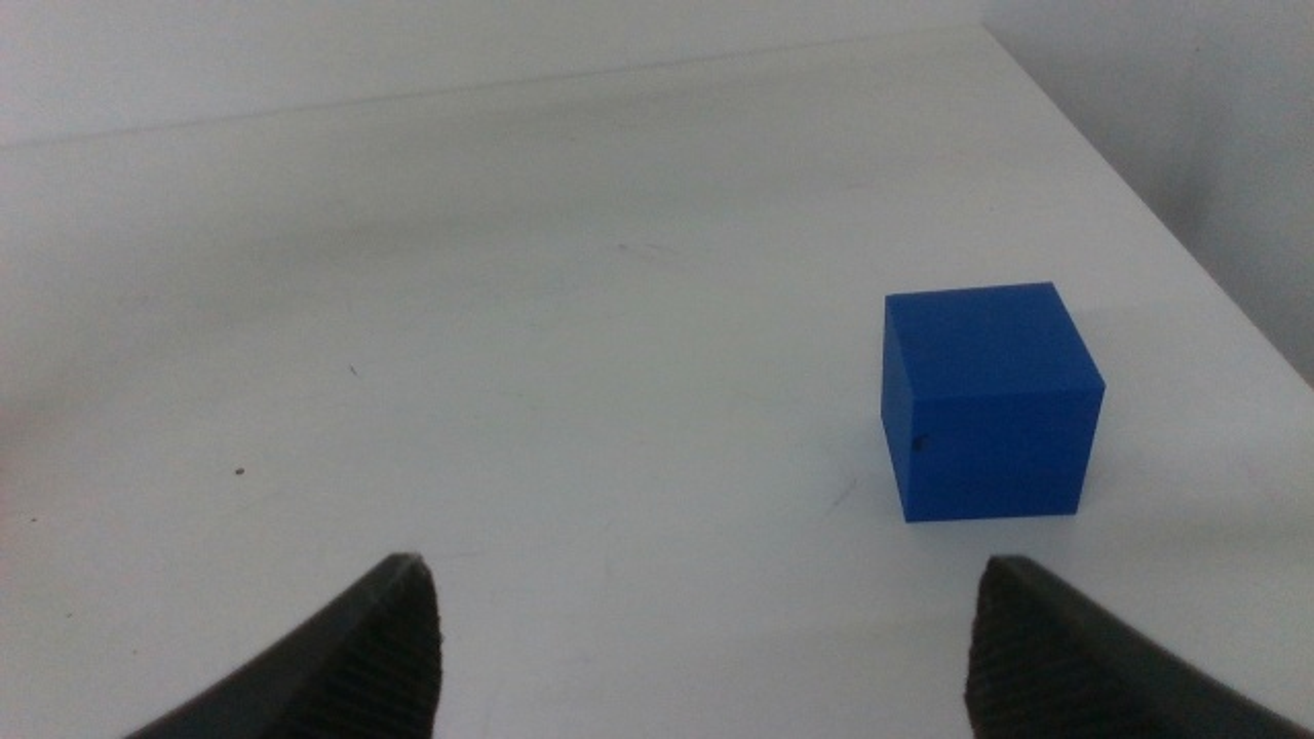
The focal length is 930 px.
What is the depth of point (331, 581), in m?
0.296
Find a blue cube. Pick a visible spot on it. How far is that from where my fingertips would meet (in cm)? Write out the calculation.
Where the fingertips would meet: at (709, 615), depth ≈ 11.9 cm
Blue cube: at (992, 401), depth ≈ 25.5 cm
Forward = object depth − fingertip depth = 25.5 − 11.9 = 13.6 cm
Right of the fingertips ≈ 8.5 cm
Down from the fingertips ≈ -2.2 cm
Distance = √(forward² + right² + down²) = √(13.6² + 8.5² + (-2.2)²) = 16.2 cm
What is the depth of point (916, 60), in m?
0.566
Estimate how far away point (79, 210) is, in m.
0.535
